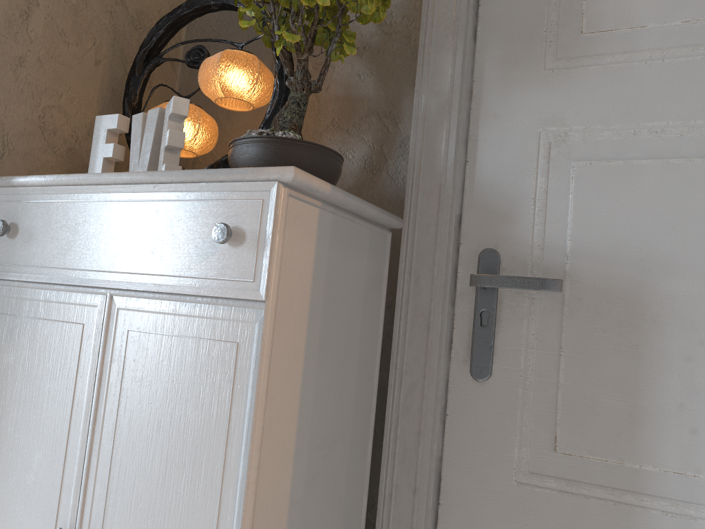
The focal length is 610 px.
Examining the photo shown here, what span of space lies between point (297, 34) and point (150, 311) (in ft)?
1.66

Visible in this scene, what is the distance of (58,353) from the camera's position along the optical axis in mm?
942

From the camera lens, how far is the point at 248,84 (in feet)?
3.73

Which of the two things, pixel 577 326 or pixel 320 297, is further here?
pixel 577 326

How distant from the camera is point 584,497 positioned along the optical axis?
3.13ft

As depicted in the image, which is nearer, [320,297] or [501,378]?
[320,297]

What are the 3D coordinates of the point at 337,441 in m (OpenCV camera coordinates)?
(-0.06, 0.28, 0.95)

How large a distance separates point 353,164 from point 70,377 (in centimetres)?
64

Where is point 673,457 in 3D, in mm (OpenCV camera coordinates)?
(440, 287, 911)

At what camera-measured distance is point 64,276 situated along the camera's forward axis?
37.4 inches

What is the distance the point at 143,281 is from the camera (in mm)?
876

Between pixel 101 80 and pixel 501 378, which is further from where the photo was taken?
pixel 101 80

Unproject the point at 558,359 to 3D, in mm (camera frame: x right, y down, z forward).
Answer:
(295, 156, 1003)

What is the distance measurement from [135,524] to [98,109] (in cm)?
86

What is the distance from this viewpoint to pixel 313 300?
870 mm

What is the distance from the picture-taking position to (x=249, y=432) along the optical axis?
0.77m

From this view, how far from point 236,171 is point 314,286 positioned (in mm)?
191

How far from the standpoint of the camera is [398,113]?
1210 mm

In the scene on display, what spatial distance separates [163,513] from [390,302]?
54 cm

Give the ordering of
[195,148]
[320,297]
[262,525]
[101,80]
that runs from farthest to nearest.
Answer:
[101,80], [195,148], [320,297], [262,525]

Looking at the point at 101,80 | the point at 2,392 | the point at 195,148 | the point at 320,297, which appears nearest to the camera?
the point at 320,297

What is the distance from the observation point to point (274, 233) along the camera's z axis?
2.57 feet

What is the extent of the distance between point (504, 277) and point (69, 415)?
71cm
